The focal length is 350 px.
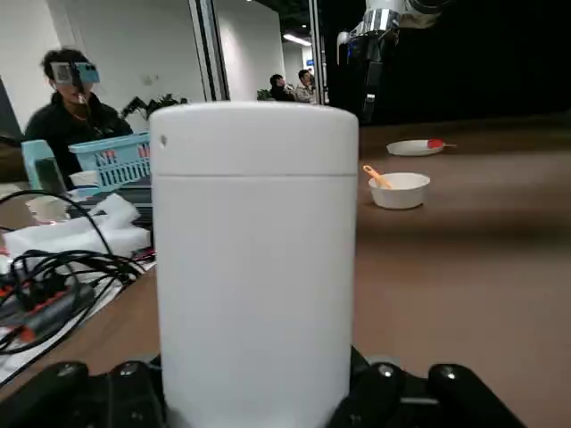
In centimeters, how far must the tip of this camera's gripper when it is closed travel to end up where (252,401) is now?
7.2

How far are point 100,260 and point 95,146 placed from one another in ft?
2.269

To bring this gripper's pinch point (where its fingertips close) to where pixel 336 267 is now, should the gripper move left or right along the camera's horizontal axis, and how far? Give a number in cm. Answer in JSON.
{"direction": "right", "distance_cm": 2.1}

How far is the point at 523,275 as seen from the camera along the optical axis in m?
0.426

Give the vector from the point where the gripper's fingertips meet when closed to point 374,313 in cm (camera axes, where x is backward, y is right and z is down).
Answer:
(-23.6, 10.7, 5.7)

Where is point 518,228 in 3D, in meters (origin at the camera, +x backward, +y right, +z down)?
(-0.542, 0.366, 0.015)

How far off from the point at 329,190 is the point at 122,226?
2.023ft

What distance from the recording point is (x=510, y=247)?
19.36 inches

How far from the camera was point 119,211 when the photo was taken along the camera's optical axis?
2.142 feet

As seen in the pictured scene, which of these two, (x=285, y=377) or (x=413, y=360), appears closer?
(x=285, y=377)

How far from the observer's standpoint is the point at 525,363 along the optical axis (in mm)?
302

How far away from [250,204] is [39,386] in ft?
0.261

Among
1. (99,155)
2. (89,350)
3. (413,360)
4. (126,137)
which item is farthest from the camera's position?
(126,137)

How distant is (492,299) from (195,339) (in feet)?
1.319

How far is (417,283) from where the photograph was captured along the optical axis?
0.437 m

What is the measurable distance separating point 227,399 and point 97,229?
1.563 feet

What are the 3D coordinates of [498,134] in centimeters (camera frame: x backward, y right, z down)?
(-124.7, 76.7, -30.8)

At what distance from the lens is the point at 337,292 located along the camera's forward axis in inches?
3.51

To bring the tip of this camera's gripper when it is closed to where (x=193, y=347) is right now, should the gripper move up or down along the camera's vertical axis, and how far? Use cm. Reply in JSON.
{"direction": "up", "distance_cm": 1.9}

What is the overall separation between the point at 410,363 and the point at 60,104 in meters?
1.696

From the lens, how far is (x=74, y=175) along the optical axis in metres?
1.003

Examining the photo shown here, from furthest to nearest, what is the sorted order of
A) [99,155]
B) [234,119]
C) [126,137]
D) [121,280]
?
[126,137] → [99,155] → [121,280] → [234,119]

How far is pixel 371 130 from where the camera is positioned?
1.675 metres

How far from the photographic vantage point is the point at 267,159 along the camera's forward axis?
73mm

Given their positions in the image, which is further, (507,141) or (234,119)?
(507,141)

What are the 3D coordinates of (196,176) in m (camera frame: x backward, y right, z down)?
(-0.076, -0.020, -0.009)

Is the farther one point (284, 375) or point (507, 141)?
point (507, 141)
